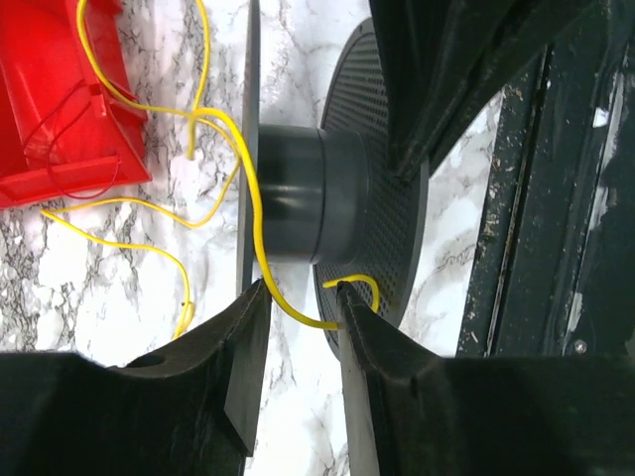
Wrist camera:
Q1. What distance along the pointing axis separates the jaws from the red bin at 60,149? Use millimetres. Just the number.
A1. 187

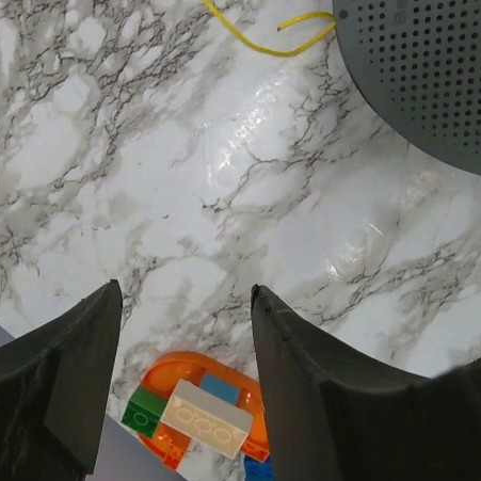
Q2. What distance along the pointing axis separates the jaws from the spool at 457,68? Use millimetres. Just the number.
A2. 94

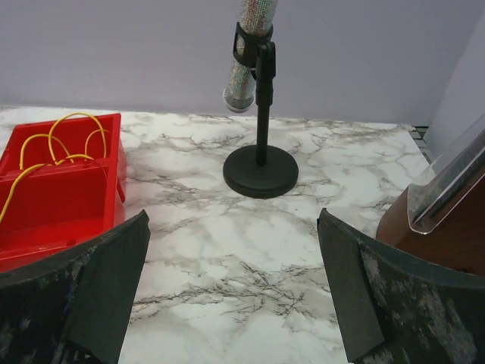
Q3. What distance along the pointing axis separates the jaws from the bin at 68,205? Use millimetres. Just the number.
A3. 139

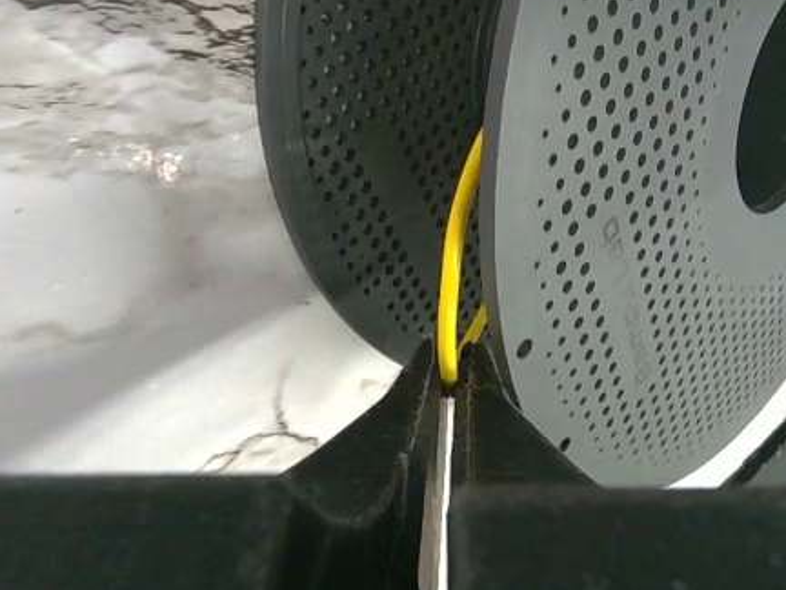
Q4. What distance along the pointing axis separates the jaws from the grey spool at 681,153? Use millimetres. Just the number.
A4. 16

